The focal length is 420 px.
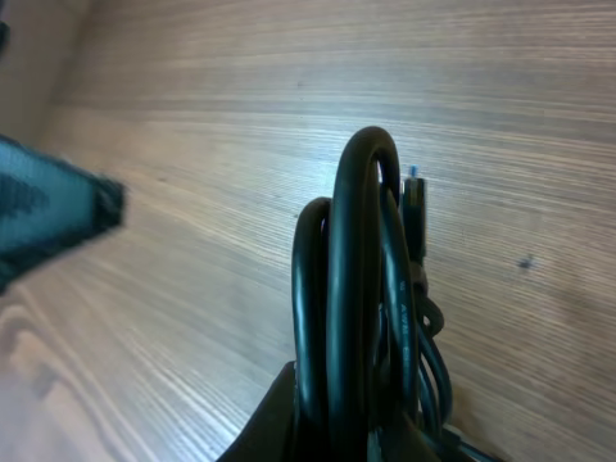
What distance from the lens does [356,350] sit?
0.209ft

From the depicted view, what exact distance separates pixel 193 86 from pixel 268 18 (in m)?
0.123

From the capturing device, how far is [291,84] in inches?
16.35

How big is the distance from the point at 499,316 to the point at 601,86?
162 mm

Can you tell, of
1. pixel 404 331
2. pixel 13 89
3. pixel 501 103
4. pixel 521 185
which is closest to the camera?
pixel 404 331

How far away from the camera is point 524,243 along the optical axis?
259 millimetres

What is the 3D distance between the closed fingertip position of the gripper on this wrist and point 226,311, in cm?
30.9

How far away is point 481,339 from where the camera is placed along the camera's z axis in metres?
0.260

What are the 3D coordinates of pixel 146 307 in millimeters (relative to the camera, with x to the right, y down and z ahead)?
(-172, 82, 457)

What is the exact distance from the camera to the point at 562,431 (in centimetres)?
22.4

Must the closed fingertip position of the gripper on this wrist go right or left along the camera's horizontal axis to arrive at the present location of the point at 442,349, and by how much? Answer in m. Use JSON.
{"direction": "right", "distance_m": 0.084}

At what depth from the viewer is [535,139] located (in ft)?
0.885

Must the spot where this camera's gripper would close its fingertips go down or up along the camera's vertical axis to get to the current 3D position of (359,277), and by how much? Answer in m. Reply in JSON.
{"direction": "up", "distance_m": 0.027}

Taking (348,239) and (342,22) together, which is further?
(342,22)

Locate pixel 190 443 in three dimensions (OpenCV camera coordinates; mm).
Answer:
(-104, 190, 378)

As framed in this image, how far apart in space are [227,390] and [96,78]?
21.38 inches

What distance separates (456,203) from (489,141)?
0.050m

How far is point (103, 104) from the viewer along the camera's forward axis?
2.067ft

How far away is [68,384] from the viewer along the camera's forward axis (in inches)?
19.96

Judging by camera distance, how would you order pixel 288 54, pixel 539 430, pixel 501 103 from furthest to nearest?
1. pixel 288 54
2. pixel 501 103
3. pixel 539 430

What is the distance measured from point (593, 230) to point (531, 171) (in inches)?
2.10

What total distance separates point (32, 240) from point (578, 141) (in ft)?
0.958

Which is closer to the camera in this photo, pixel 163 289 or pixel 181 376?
pixel 181 376

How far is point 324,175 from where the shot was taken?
1.193 ft

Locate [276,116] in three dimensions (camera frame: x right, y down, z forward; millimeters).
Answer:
(-30, -114, 416)

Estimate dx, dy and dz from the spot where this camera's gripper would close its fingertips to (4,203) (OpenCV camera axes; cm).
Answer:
(-10.1, -4.3, 4.1)
